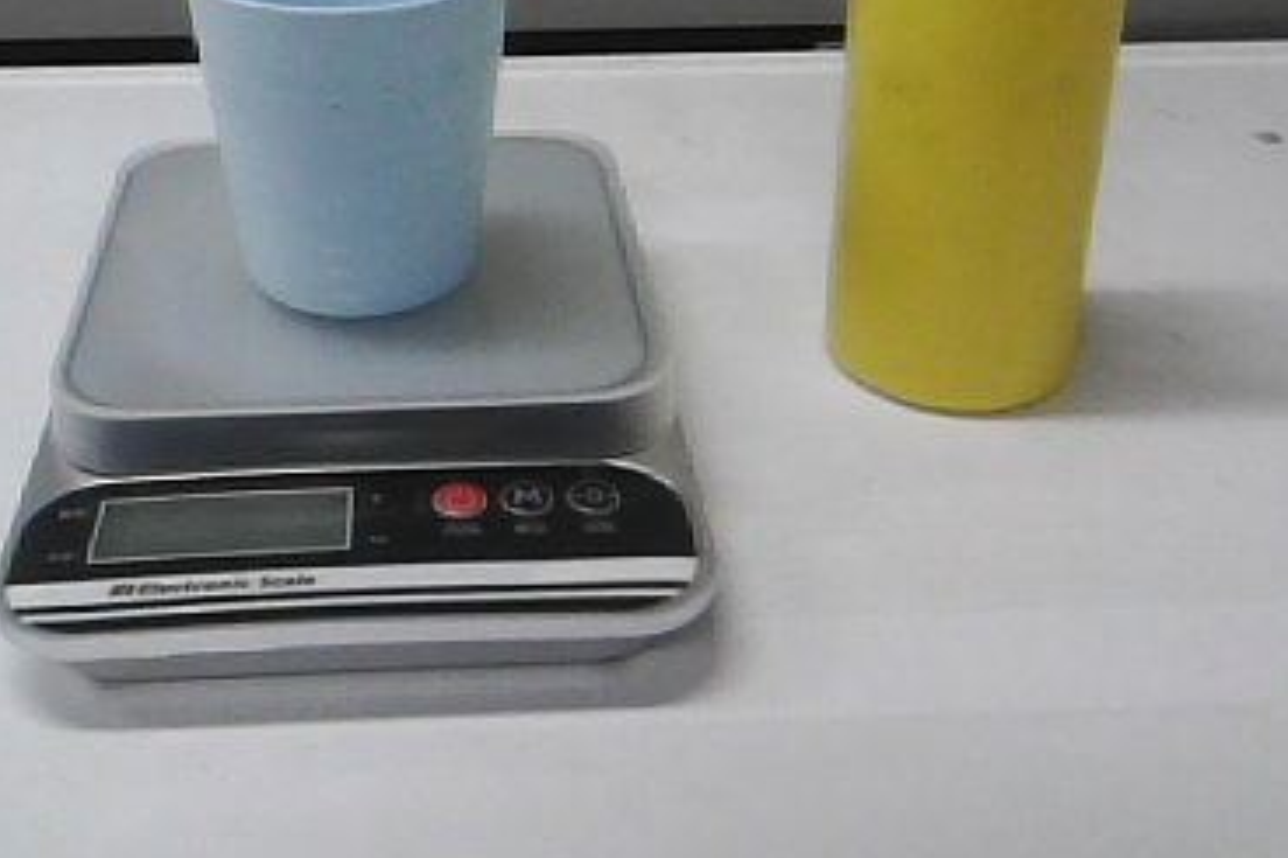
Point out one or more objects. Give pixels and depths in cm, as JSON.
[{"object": "grey digital kitchen scale", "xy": [236, 481], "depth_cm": 37.7}]
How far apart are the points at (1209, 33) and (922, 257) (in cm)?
32.2
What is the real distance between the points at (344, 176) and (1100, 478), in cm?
19.4
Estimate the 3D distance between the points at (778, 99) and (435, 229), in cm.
26.3
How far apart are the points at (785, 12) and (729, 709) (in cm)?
38.0
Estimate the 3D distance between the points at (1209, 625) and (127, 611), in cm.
22.3
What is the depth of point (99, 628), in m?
0.33
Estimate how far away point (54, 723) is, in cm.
34.0
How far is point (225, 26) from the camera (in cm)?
37.6
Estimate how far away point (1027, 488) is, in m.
0.41
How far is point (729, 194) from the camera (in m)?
0.56
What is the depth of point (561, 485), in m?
0.37
